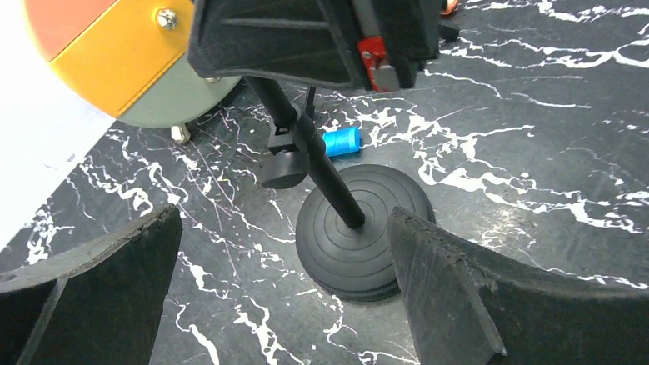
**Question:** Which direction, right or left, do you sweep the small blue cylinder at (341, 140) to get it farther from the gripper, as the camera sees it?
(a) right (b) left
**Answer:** (a) right

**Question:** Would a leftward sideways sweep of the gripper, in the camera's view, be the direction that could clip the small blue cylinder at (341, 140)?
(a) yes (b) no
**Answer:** (b) no

